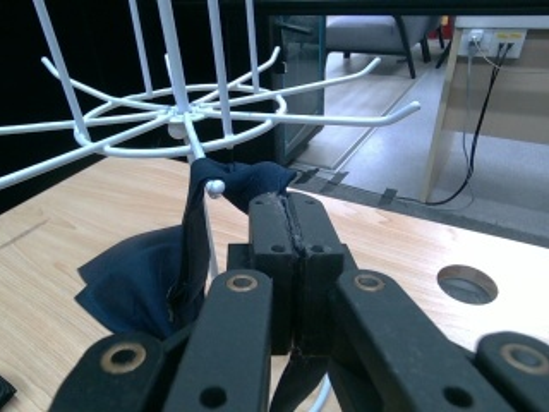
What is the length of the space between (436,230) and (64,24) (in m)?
1.186

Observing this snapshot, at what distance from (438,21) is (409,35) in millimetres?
638

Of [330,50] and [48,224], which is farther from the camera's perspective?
[330,50]

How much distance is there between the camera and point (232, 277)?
0.072m

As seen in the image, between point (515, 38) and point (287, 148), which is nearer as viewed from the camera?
point (515, 38)

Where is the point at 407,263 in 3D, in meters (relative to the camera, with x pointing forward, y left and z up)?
(0.373, -0.130, -0.056)

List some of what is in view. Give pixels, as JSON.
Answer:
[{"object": "bow tie", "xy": [150, 284]}]

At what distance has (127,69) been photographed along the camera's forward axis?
131.2cm

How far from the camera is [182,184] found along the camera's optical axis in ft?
1.715

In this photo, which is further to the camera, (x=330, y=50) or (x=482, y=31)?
(x=330, y=50)

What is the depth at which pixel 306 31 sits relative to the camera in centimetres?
148.3

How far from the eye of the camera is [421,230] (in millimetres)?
414

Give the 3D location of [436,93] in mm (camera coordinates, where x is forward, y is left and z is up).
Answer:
(2594, -1099, 765)

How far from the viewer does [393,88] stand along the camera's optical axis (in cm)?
274.2

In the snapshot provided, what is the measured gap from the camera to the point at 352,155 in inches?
76.33

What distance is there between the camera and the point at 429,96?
8.350ft

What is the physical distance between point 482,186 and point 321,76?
0.904 metres

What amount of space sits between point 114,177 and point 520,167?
5.949 feet
